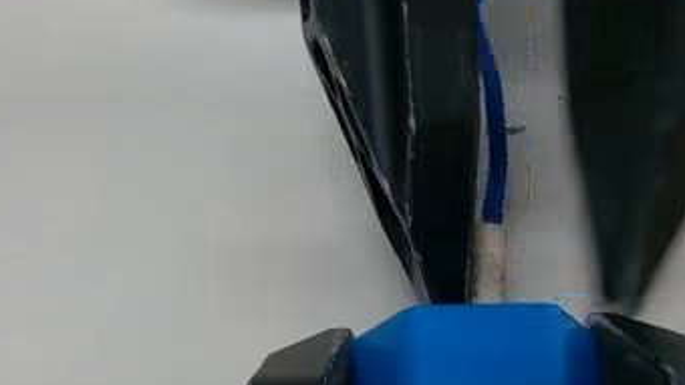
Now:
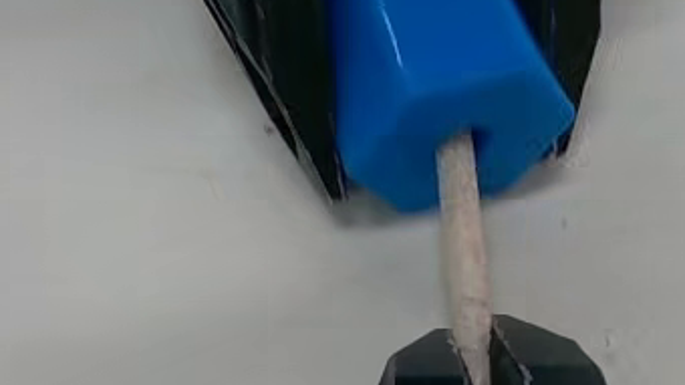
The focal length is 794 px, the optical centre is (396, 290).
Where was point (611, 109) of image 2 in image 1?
out of view
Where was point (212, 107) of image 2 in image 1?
[264, 328]
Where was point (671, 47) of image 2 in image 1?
out of view
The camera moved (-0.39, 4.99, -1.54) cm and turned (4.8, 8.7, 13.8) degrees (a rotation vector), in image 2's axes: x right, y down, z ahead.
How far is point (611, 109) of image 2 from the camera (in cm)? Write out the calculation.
Same point in image 1: out of view, so can't triangulate
Depth ~ 12.5 cm
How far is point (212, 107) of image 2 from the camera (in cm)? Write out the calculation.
Same point in image 1: (264, 328)
Lens distortion: small
Without the rotation = (264, 328) rotated by (-4.8, -8.7, -13.8) degrees = (157, 444)
Shift in y = 444 - 107 = 337 px
Pixels from centre = 444 - 290 = 154 px
Depth = (focal length * move down - pixels from centre * move ahead) / shift = (794 * 4.99 - 154 * (-1.54)) / 337 = (3962.06 - (-237.16)) / 337 = 4199.22 / 337 = 12.5 cm
